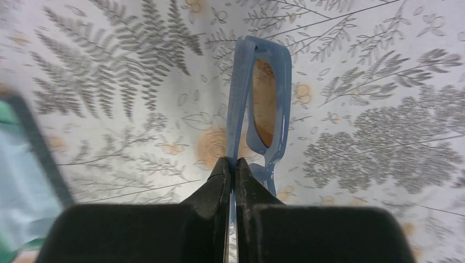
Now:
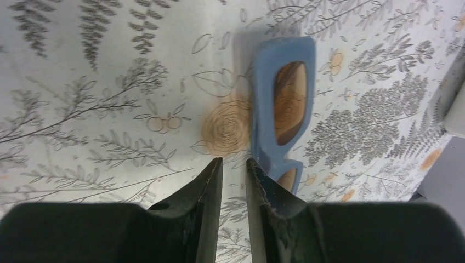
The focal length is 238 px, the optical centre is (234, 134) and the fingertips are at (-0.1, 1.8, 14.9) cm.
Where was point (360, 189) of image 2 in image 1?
[424, 225]
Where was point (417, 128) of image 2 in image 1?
out of view
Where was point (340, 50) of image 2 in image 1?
[302, 82]
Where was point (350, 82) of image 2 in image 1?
[332, 106]
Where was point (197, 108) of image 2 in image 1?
[190, 138]
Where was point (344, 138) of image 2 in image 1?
[354, 160]
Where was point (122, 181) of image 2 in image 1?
[157, 184]
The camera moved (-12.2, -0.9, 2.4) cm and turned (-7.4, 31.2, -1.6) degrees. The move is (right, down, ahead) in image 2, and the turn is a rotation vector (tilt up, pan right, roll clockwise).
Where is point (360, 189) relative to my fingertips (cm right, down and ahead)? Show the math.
Match in image 1: (424, 225)
Lens distortion: small
Without the rotation = (424, 225) rotated by (7.4, -31.2, 1.6) degrees = (260, 178)
Disparity in x = 260 - 360 = -100 px
Pixels from centre = 260 - 234 = 26 px
Depth = (focal length · move right - pixels from centre · move ahead) / disparity = (238 · (-12.2) - 26 · 2.4) / (-100) = (-2903.6 - 62.4) / (-100) = -2966 / (-100) = 29.7 cm
Right of the camera = (x - centre x) · depth / focal length = (360 - 234) · 29.7 / 238 = 15.7 cm
Down from the camera = (y - centre y) · depth / focal length = (189 - 134) · 29.7 / 238 = 6.9 cm
From the fingertips = (right, down, depth) - fingertips = (15.7, 6.9, 29.7) - (-0.1, 1.8, 14.9) = (15.8, 5.1, 14.8) cm
Between the fingers? no
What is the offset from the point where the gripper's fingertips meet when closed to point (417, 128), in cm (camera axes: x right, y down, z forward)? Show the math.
Match in image 1: out of view, so can't triangulate
Estimated depth ≈ 28.1 cm
Right of the camera ≈ 21.8 cm
Down from the camera ≈ -0.7 cm
From the fingertips = (right, down, depth) - fingertips = (21.8, -0.7, 28.1) - (-0.1, 1.8, 14.9) = (21.9, -2.5, 13.2) cm
Between the fingers? no
